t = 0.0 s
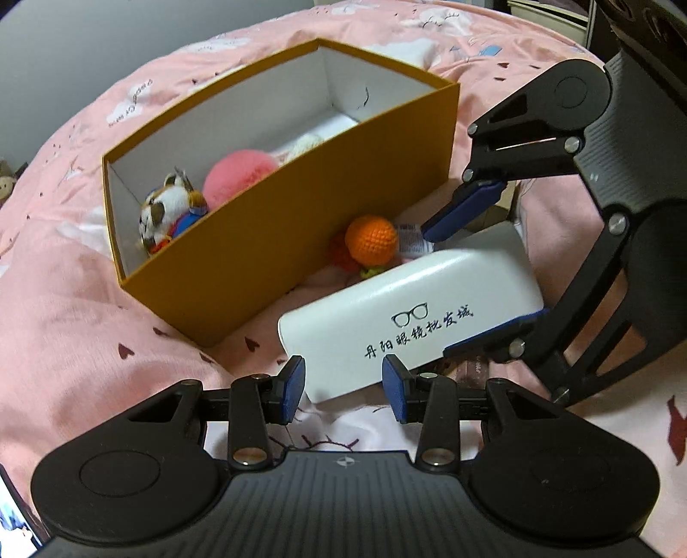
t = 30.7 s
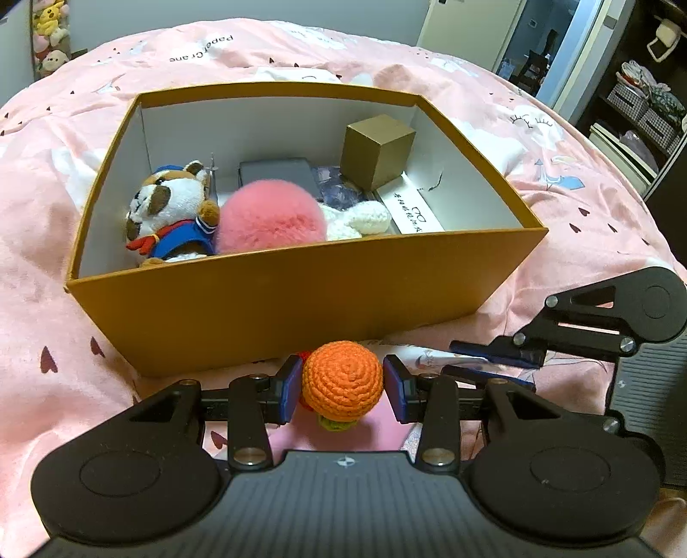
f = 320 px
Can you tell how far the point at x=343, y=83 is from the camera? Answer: 49.2 centimetres
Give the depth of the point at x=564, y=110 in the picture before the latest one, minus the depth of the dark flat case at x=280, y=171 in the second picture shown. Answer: -19.7 centimetres
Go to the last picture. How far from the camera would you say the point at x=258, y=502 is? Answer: 4.5 centimetres
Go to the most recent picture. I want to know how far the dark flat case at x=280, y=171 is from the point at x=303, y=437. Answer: 24.0 centimetres
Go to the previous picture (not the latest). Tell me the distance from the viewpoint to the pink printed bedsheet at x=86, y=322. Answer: 16.4 centimetres
